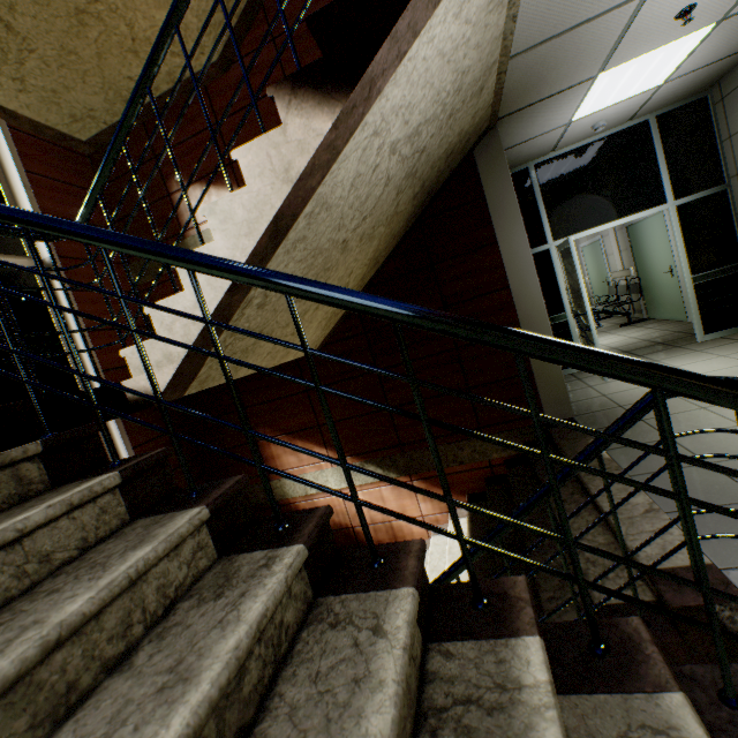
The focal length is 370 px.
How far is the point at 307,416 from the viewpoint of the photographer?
4969mm

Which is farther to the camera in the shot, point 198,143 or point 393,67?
point 198,143

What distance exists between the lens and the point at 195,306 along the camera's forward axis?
200 cm

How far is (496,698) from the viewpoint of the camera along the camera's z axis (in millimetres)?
852

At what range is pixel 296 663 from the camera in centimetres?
90

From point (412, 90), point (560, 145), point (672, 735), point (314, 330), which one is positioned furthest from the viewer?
point (560, 145)

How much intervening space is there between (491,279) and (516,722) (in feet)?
12.8

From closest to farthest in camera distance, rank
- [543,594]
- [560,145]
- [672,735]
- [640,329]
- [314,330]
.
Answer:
[672,735]
[543,594]
[314,330]
[560,145]
[640,329]

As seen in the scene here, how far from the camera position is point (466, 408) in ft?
14.6

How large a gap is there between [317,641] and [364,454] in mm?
3937

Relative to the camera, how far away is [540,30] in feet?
8.75

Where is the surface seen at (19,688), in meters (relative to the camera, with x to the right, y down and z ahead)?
(-0.64, 0.59, 0.68)

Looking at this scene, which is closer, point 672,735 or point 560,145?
point 672,735

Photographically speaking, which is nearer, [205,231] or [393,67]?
[393,67]

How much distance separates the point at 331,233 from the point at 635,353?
5649 millimetres

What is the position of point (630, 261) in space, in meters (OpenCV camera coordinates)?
(5.96, -2.46, 8.41)

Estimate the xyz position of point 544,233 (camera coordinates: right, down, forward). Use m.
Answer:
(2.70, -2.08, 5.67)

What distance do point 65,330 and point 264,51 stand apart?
182 inches

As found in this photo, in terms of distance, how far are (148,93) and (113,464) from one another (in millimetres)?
1930

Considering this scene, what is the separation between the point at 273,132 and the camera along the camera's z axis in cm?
173

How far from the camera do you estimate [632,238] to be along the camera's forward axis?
7.97m

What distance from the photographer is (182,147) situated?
15.5 ft

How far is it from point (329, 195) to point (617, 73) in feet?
12.0
